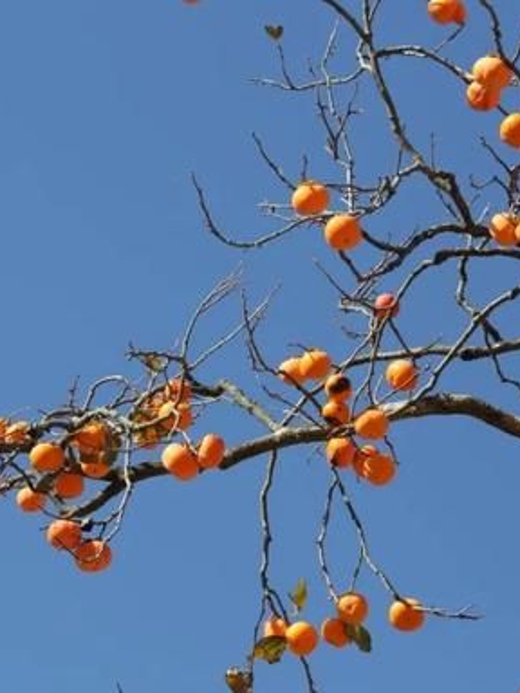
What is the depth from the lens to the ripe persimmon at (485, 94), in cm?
410.5
